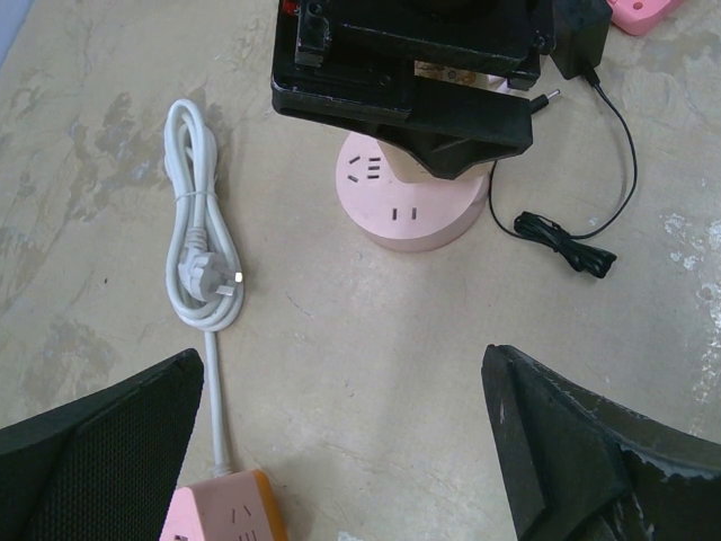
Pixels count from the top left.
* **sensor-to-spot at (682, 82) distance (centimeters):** 30.3
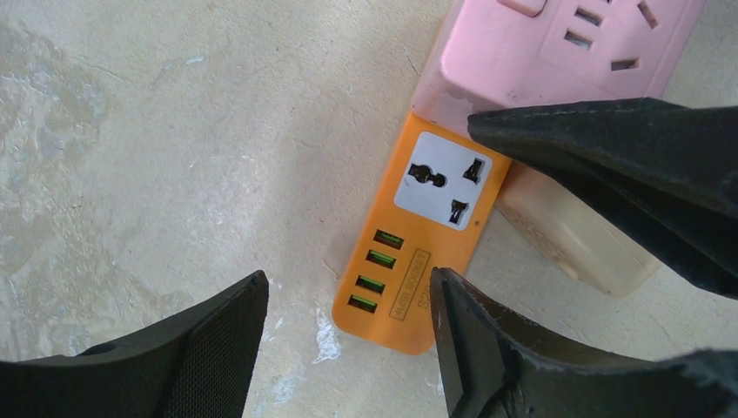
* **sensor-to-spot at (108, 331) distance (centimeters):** 20.3
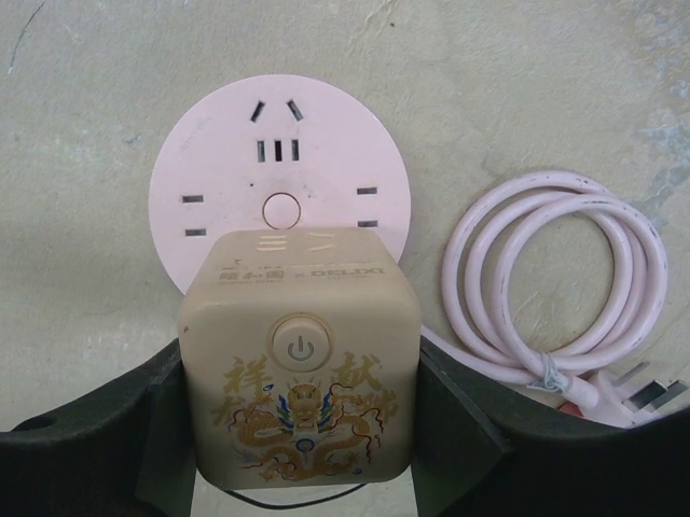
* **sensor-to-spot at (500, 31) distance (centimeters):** 20.6
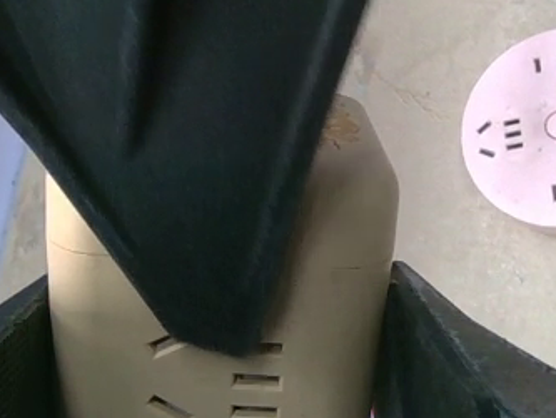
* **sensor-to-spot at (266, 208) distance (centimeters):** 9.2
